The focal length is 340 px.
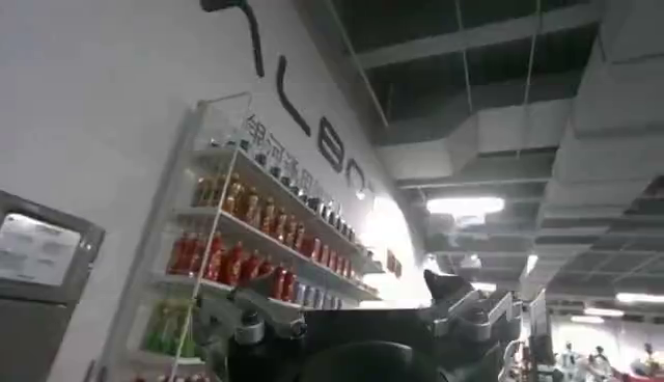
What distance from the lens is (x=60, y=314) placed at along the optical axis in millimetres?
513

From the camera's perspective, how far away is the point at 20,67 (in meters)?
1.202

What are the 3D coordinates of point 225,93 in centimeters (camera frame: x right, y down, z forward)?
(-69.8, -65.5, 216.5)

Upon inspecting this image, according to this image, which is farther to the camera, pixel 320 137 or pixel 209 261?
pixel 320 137

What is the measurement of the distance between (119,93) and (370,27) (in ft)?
10.047

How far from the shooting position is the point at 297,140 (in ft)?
9.717

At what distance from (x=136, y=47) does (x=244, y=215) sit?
3.118 feet

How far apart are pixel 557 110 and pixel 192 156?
13.626ft

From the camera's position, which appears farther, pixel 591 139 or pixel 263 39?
pixel 591 139

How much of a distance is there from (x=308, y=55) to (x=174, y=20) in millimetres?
1605

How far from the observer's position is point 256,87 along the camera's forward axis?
97.40 inches

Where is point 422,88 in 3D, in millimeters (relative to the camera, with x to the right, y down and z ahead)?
(1192, -1497, 4716)

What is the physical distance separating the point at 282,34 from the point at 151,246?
2.059 meters

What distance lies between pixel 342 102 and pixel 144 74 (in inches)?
102.28

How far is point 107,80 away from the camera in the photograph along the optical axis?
1.474 metres

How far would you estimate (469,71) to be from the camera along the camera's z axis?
421.4 cm

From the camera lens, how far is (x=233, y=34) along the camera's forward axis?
2.274 meters

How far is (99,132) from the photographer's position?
143.4 cm

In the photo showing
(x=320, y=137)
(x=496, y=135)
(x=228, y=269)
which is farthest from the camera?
(x=496, y=135)

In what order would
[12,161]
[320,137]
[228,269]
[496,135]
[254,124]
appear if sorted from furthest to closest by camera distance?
1. [496,135]
2. [320,137]
3. [254,124]
4. [228,269]
5. [12,161]

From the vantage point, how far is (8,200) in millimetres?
463

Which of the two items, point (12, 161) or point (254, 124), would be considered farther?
point (254, 124)

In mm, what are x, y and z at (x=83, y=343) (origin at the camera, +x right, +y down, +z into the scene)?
(-982, 563, 1320)
